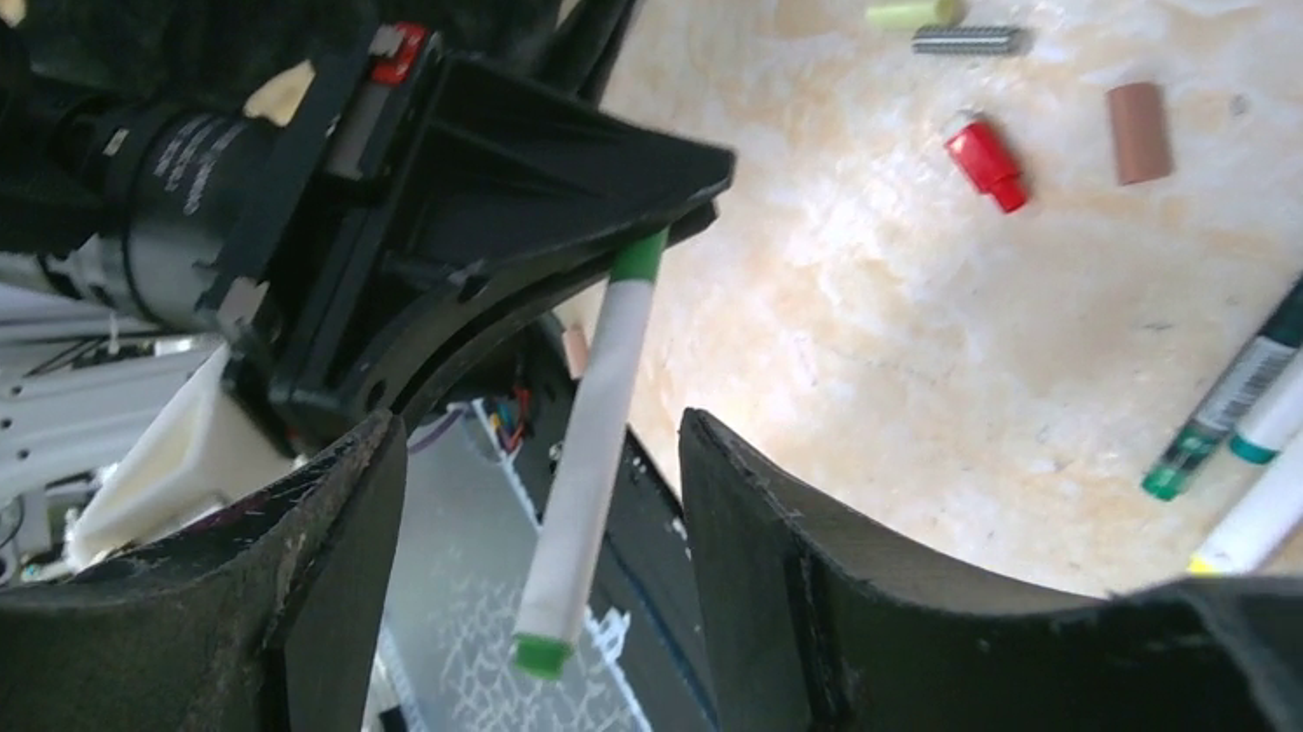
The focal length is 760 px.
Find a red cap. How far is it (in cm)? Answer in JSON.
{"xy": [986, 166], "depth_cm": 26.6}
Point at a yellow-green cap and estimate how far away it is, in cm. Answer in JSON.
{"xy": [909, 13], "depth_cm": 28.5}
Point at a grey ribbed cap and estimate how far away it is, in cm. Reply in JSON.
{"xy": [967, 40], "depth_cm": 27.2}
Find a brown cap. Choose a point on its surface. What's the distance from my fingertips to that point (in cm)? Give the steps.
Where the fingertips would meet: at (543, 423), depth ≈ 14.9 cm
Brown cap: at (1138, 133), depth ≈ 23.2 cm
Ahead = object depth − fingertip depth = 23.2 − 14.9 = 8.3 cm
Right of the fingertips ≈ 18.2 cm
Down from the fingertips ≈ -7.8 cm
Total distance = √(ahead² + right² + down²) = √(8.3² + 18.2² + (-7.8)²) = 21.5 cm
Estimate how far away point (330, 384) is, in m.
0.15
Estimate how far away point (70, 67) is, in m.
0.36
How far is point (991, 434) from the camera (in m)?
0.28
